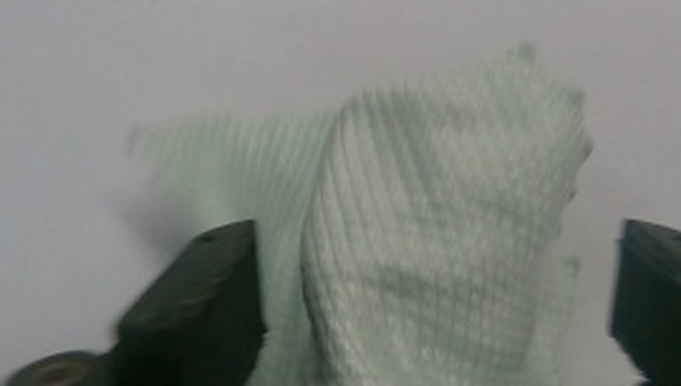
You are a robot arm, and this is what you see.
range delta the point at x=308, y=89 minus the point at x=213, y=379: 4.3 inches.
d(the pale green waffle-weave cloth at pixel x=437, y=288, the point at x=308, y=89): 4.0 inches.
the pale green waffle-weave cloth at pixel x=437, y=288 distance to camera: 3.9 inches.
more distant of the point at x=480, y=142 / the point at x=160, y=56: The point at x=160, y=56.
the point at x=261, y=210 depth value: 5.5 inches.
